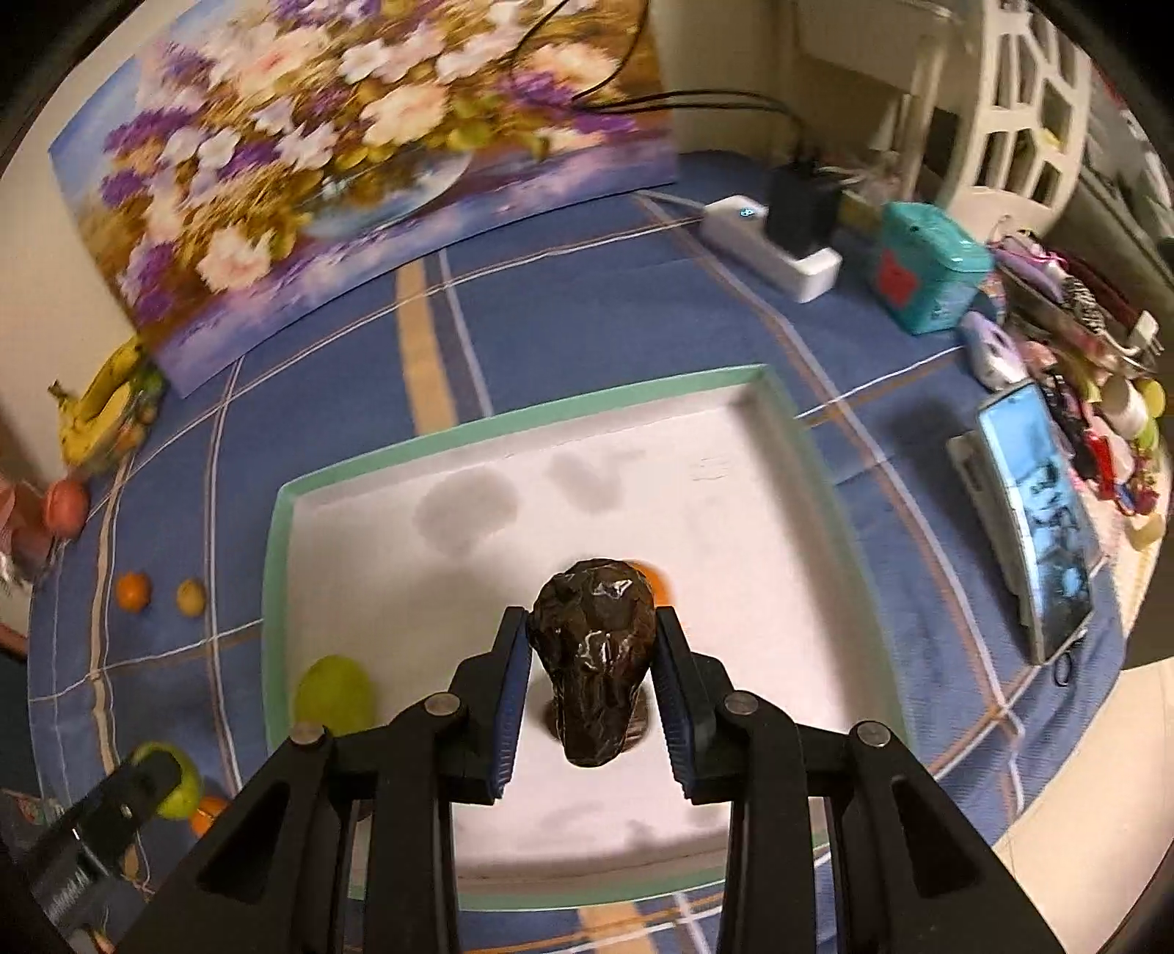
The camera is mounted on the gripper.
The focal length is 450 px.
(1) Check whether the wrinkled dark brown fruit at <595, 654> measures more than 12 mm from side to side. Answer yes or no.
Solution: Yes.
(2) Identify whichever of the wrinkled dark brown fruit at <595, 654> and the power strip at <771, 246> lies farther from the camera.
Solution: The power strip.
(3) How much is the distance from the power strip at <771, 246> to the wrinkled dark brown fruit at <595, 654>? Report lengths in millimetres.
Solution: 315 mm.
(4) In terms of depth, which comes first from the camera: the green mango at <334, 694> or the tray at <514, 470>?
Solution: The green mango.
